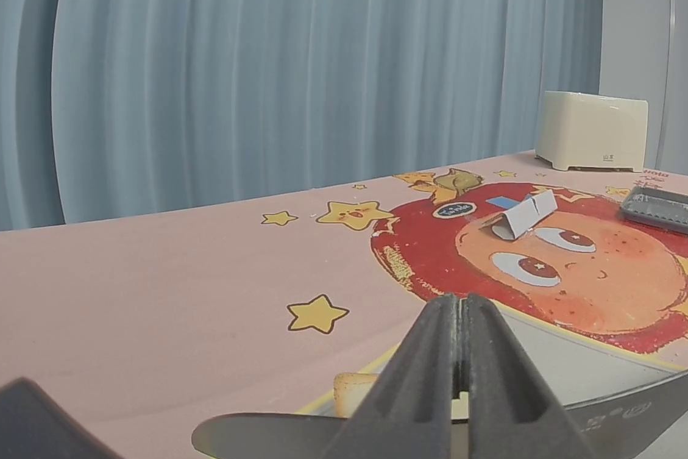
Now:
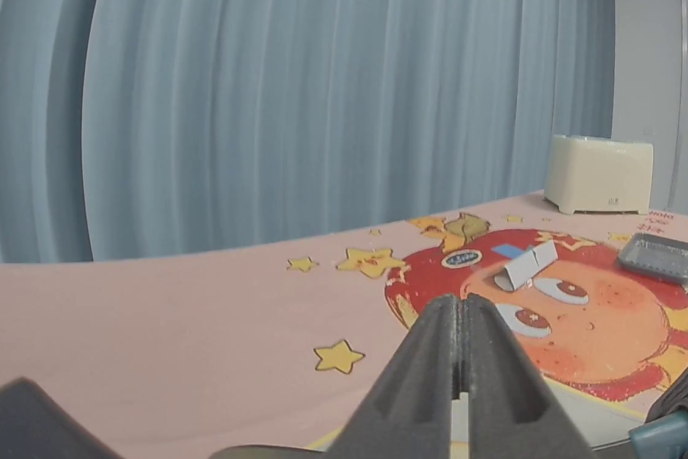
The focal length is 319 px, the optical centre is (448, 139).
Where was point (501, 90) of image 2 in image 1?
[488, 54]
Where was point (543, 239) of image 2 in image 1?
[540, 190]
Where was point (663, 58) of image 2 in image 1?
[650, 28]
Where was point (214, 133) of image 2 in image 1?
[190, 98]
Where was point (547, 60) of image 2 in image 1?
[534, 25]
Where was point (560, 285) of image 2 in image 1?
[564, 234]
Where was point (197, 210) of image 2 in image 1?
[174, 179]
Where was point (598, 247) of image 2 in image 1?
[598, 200]
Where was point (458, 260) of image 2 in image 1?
[451, 211]
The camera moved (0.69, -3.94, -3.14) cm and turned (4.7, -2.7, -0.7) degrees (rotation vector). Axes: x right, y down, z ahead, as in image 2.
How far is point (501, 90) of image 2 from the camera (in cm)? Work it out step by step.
In image 1: (488, 54)
Lens distortion: small
Without the rotation = (488, 54) rotated by (-4.7, 2.7, 0.7) degrees = (503, 82)
Parallax in y = 82 - 90 = -8 px, too small to triangulate
Depth ≈ 144.3 cm
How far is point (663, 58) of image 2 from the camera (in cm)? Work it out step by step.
In image 1: (650, 28)
Lens distortion: too large to triangulate
Depth ≈ 229.2 cm
